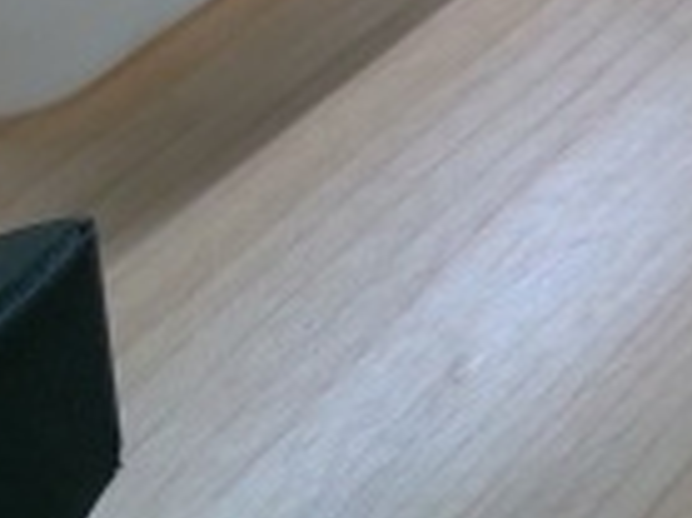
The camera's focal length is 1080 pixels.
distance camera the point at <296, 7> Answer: Approximately 177 mm.
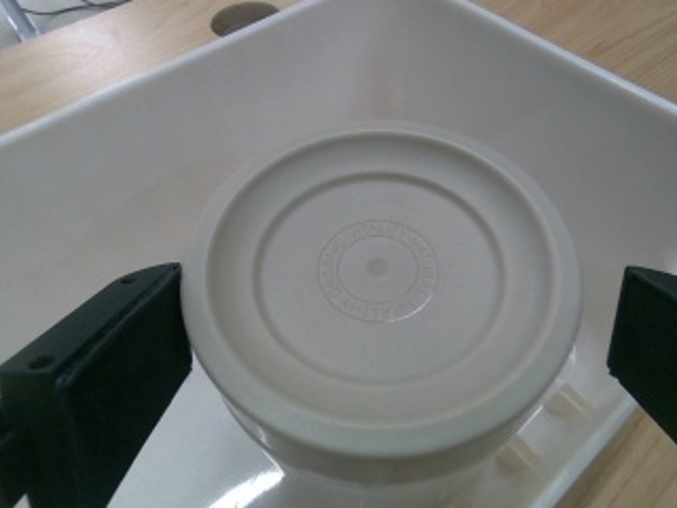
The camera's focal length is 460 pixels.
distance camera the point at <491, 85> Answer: Approximately 145 mm.
